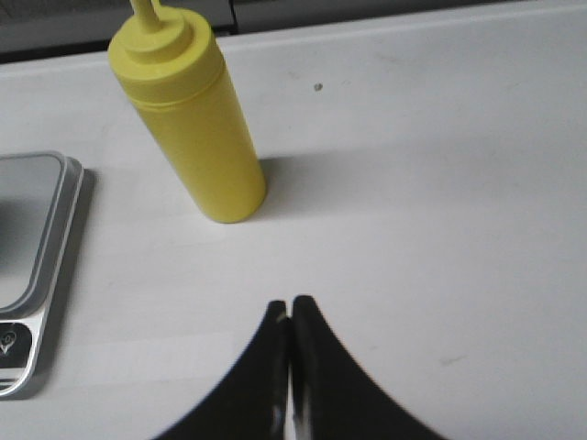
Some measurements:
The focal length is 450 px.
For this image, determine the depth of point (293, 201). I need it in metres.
approx. 0.380 m
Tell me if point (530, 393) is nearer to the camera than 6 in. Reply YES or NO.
NO
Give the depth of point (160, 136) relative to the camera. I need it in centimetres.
approx. 27.8 cm
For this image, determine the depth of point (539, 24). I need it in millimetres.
approx. 447 mm
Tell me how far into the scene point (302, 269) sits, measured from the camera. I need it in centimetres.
approx. 34.8 cm
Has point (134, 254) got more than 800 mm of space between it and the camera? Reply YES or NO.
NO
